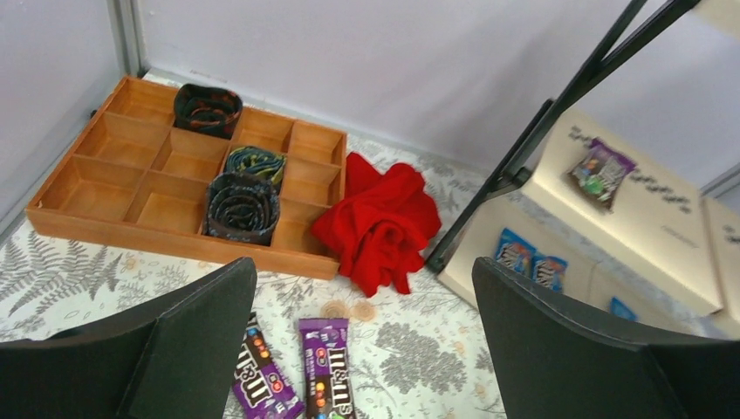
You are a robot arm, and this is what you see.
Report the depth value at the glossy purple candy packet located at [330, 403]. 0.400 m.
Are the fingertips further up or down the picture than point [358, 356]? Up.
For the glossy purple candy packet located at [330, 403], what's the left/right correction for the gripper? 0.042 m to the left.
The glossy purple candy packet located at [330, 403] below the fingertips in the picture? Yes.
